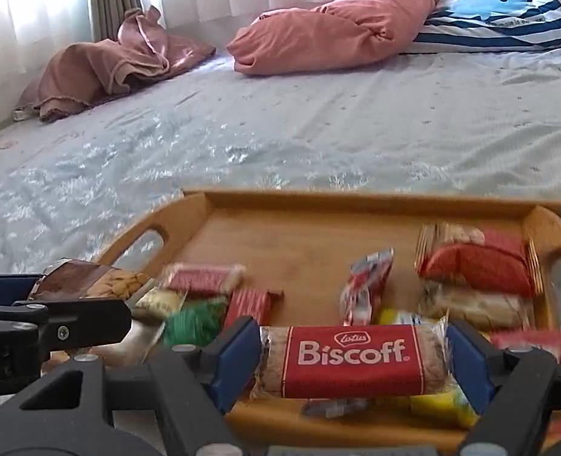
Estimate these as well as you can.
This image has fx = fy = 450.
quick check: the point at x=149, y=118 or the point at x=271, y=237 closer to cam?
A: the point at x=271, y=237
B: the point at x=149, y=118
A
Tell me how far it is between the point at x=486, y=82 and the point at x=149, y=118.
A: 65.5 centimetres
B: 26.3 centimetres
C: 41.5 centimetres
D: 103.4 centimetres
A
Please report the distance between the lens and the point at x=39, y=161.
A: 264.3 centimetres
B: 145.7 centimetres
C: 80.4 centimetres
C
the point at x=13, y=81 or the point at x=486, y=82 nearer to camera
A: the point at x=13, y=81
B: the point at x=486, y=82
B
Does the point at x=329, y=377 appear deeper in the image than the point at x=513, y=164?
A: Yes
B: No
B
